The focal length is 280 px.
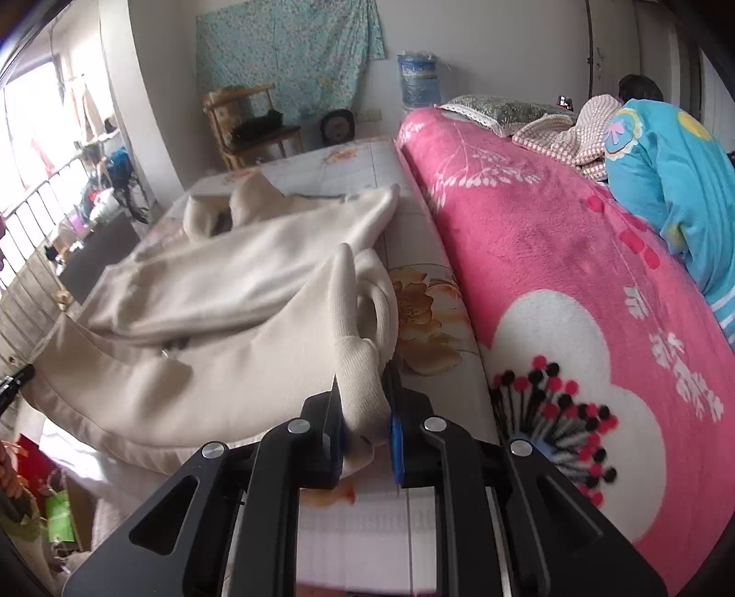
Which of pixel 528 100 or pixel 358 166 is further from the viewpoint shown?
pixel 528 100

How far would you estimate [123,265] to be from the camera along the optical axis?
353 mm

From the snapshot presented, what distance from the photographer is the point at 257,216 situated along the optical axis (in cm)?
36.9

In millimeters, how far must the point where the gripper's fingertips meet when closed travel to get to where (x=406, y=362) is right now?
70

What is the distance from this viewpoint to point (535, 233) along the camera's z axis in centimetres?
24.0

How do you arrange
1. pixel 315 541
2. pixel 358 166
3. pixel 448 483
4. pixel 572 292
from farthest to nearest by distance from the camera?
pixel 358 166 → pixel 572 292 → pixel 315 541 → pixel 448 483

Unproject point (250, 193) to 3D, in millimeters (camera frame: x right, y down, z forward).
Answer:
(-168, -163, 372)

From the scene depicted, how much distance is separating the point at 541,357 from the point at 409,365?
9.3 cm

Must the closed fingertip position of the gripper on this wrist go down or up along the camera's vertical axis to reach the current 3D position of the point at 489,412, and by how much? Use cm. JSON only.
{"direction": "down", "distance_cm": 3.5}

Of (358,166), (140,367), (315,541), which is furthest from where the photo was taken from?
(358,166)

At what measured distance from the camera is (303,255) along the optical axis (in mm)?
282

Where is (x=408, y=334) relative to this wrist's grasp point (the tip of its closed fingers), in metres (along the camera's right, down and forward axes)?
(0.032, -0.014, 0.079)

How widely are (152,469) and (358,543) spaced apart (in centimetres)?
16.9

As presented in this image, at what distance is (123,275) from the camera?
330 millimetres

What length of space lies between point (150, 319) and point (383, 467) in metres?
0.281

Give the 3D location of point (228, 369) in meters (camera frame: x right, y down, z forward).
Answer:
(-0.110, 0.053, 0.208)

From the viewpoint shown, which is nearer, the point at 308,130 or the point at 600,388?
the point at 600,388

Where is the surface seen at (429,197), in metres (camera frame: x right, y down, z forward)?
(0.098, -0.160, 0.399)

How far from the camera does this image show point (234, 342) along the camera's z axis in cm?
22.5

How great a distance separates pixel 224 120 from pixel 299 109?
52.6 cm

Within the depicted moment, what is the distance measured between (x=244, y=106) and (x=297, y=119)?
0.418m

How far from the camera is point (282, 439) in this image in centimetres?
6.8

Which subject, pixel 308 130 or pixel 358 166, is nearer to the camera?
pixel 358 166

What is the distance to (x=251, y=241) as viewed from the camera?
1.047 ft

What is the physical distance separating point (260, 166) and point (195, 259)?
0.440 meters

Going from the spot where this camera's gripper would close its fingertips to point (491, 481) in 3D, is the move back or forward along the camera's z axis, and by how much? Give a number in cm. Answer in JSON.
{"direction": "back", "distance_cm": 6.9}

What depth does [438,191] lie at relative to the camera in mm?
375
